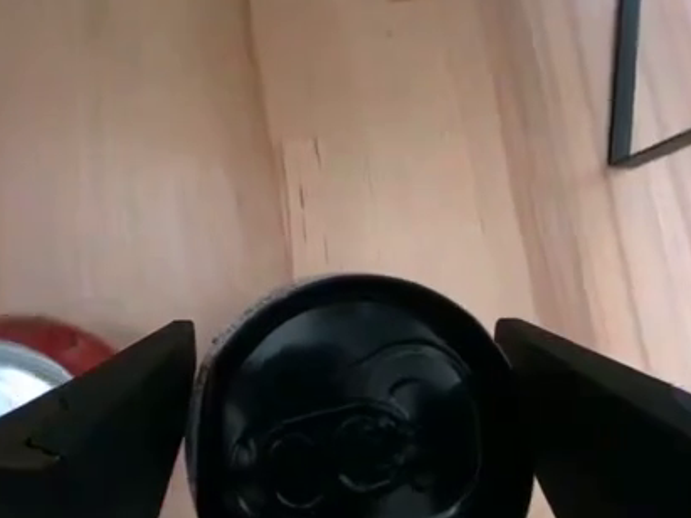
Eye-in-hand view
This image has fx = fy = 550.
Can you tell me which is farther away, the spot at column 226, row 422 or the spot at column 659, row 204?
spot at column 659, row 204
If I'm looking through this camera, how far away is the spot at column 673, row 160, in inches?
11.5
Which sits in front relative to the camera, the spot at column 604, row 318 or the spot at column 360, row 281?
spot at column 360, row 281
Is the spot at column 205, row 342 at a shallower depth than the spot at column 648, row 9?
Yes
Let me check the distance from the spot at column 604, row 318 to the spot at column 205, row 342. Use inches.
7.4
